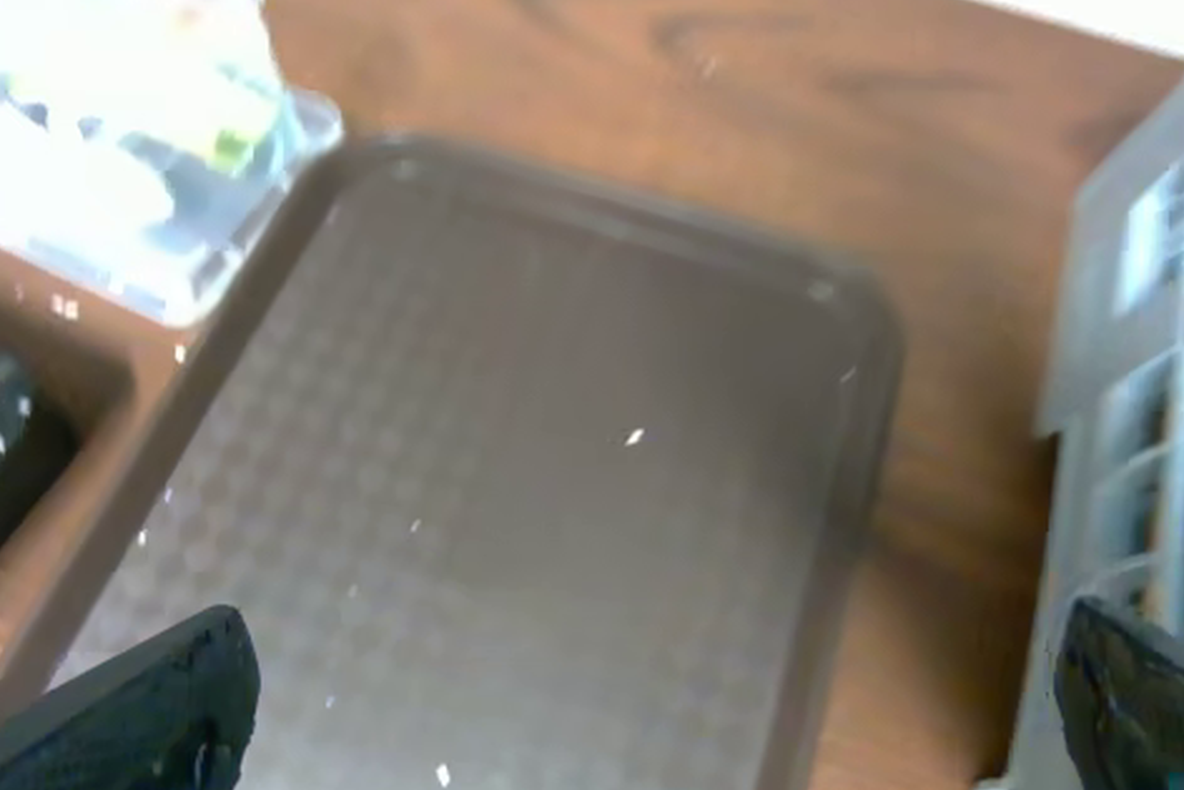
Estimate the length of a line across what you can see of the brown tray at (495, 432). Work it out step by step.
Real size ≈ 30.3 cm
Edges: (157, 435), (841, 626)
Size in pixels = √((841 - 157)² + (626 - 435)²) = 710 px
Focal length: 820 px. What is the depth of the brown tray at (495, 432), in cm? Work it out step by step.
Depth = focal length · real size / size in pixels = 820 · 30.3 / 710 = 35.0 cm
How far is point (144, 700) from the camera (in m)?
0.076
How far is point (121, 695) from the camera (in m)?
0.073
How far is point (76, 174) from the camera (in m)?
0.359
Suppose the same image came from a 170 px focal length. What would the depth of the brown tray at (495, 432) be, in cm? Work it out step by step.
Depth = focal length · real size / size in pixels = 170 · 30.3 / 710 = 7.3 cm
